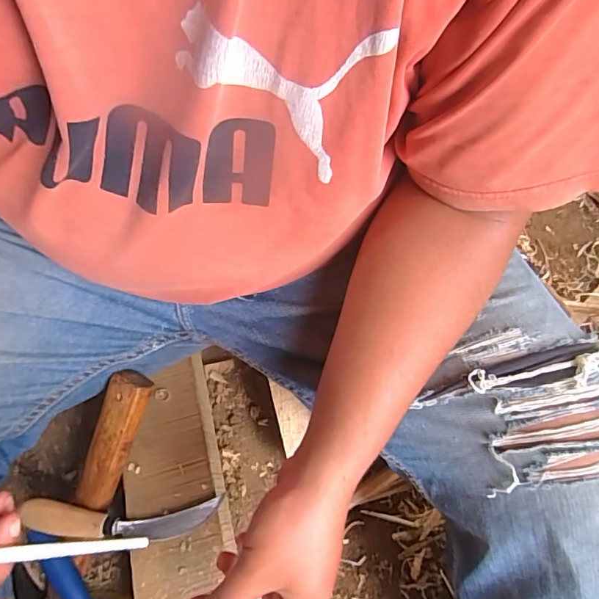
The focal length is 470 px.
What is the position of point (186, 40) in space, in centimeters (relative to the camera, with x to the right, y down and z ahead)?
(-5.4, -12.6, 23.2)

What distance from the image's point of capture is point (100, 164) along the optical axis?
0.963 ft

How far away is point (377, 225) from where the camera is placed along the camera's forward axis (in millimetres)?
359

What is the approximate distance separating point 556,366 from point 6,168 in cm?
40.8

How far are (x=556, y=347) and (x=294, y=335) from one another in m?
0.22

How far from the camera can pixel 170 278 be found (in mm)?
349

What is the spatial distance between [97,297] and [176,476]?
8.00 inches

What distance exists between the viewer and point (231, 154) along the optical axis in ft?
0.92

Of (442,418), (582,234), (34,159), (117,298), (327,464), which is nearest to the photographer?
(34,159)

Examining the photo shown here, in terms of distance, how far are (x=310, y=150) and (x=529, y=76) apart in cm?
11.8

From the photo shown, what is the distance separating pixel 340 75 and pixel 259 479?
50.5 cm

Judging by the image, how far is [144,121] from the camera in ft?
0.89

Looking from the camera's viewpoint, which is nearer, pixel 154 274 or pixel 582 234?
pixel 154 274

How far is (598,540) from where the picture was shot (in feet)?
1.08

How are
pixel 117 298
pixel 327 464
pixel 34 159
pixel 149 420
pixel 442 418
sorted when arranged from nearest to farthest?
pixel 34 159, pixel 327 464, pixel 442 418, pixel 117 298, pixel 149 420

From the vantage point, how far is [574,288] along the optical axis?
69.1 centimetres

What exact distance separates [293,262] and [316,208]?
59 millimetres

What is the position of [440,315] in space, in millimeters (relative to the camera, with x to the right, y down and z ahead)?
(101, 11, 326)

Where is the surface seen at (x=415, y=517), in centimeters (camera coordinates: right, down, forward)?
(14.8, 27.7, 58.9)

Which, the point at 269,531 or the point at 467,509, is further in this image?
the point at 467,509

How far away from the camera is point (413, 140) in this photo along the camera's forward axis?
0.29 m

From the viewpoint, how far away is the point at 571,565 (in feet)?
1.10

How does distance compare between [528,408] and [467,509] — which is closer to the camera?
[528,408]
